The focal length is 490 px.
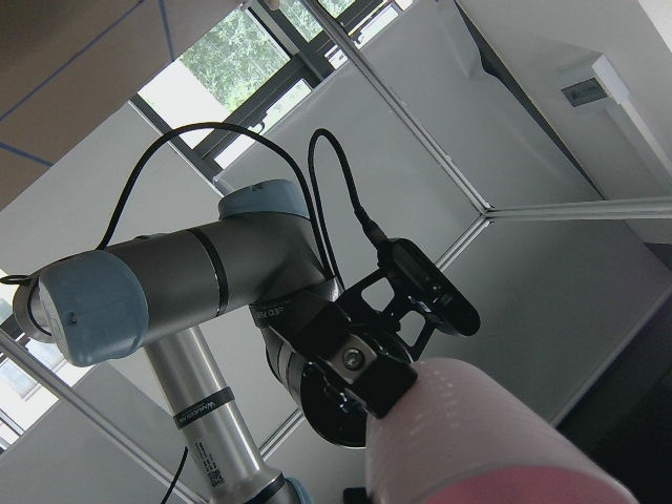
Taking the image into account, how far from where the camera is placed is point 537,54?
8.748 feet

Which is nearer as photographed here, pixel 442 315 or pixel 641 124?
pixel 442 315

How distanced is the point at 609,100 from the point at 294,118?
1590 mm

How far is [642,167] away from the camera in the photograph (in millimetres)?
2699

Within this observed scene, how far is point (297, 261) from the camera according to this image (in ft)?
1.480

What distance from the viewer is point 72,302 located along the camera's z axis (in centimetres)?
33.3

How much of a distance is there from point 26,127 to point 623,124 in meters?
2.643

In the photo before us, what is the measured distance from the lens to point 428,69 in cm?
285.3

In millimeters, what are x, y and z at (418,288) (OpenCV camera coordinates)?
(60, 25, 359)

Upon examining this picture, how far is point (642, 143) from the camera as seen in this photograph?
2.519 metres

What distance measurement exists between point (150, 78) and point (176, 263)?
1016 mm

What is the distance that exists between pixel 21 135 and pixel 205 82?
6.088ft

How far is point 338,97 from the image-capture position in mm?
2665

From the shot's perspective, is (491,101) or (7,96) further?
(491,101)

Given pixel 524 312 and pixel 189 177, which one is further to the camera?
pixel 524 312

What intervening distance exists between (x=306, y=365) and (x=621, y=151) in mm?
2912

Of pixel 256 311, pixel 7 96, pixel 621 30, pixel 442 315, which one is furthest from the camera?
pixel 621 30

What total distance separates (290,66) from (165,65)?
5.364ft

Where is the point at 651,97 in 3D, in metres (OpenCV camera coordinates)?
(1.498, -0.751, 2.313)

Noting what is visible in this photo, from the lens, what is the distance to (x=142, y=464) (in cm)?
122.9

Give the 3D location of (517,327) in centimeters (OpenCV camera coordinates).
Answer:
(110.8, 44.3, 299.9)

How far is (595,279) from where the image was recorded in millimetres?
3125

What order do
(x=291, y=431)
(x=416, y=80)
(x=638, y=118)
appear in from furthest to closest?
(x=416, y=80)
(x=638, y=118)
(x=291, y=431)
